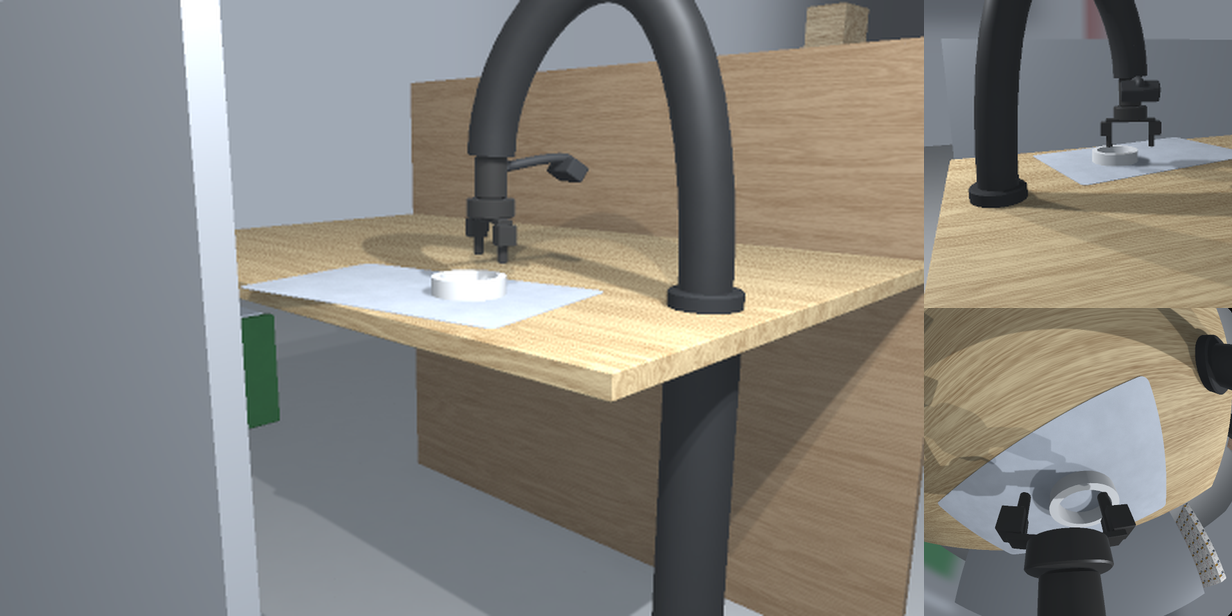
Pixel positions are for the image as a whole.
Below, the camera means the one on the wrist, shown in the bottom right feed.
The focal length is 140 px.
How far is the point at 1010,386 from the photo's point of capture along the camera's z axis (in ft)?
0.379

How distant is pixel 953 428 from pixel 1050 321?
0.166 metres

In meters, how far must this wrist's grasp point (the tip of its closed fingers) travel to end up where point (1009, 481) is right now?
0.086

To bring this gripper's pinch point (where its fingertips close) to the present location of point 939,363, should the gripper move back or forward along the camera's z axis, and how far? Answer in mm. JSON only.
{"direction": "back", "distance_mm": 72}

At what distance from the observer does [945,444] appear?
0.436 feet

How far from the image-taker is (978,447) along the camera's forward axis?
145 mm

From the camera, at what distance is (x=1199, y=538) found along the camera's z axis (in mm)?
1298

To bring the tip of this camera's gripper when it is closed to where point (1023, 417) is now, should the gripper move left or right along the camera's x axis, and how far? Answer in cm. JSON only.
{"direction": "left", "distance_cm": 4.2}

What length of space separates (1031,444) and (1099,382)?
100 millimetres

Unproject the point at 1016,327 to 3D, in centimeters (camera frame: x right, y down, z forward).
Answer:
(-5.3, -12.9, 8.2)

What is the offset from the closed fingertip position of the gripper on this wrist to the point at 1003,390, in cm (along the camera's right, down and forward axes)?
(-5.9, -11.0, -3.1)

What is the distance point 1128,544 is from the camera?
1.816 feet

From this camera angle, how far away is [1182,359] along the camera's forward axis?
112 mm

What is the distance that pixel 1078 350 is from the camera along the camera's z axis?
0.106 meters

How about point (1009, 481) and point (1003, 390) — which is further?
point (1009, 481)

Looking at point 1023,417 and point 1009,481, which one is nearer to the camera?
point 1023,417

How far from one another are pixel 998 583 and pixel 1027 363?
3.025 ft

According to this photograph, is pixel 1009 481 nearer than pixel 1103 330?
No

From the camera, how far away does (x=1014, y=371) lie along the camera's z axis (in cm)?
10.8

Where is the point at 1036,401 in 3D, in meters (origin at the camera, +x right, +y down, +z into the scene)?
(-0.041, -0.061, 0.129)

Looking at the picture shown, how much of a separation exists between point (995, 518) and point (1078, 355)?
285mm

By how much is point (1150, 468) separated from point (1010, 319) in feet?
0.826

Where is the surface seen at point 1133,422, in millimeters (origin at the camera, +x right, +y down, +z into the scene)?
(65, -45, 153)

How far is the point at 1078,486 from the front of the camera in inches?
6.44

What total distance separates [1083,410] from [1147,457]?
0.367ft
